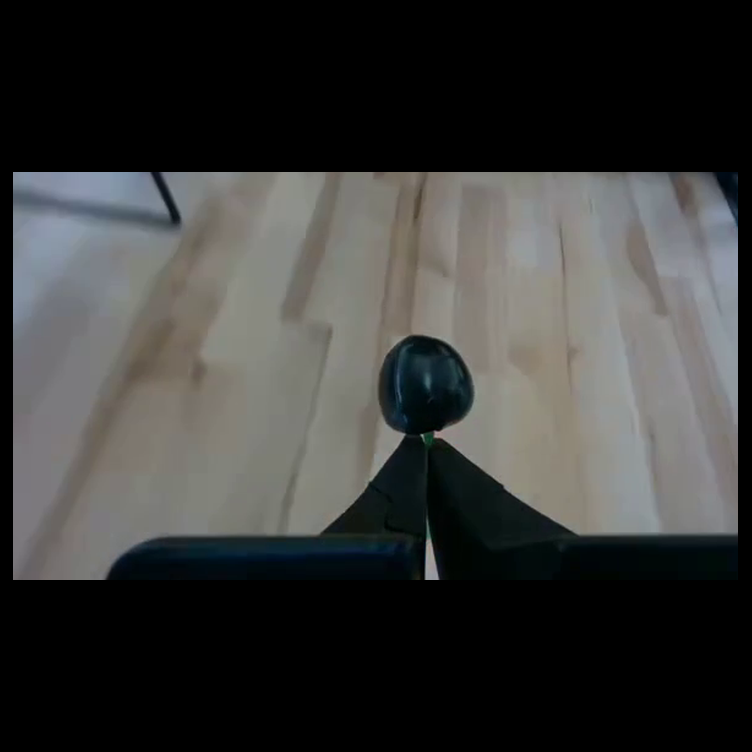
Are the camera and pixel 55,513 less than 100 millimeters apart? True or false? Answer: false
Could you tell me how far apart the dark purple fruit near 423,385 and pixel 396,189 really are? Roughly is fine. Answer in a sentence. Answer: I'd say 340 millimeters.
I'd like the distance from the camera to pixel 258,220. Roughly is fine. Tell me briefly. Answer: Estimated at 350 millimeters.
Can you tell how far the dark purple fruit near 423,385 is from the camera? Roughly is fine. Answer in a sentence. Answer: Its depth is about 91 millimeters.
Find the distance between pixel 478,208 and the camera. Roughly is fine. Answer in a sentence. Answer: I'd estimate 373 millimeters.
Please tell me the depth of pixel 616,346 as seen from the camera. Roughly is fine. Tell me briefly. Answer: Estimated at 298 millimeters.
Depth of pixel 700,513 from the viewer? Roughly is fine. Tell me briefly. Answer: Around 236 millimeters.
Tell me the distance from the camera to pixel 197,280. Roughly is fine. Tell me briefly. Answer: About 313 millimeters.
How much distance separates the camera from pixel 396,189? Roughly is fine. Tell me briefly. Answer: 380 millimeters from the camera.
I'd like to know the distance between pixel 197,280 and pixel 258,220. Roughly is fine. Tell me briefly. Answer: 80 millimeters
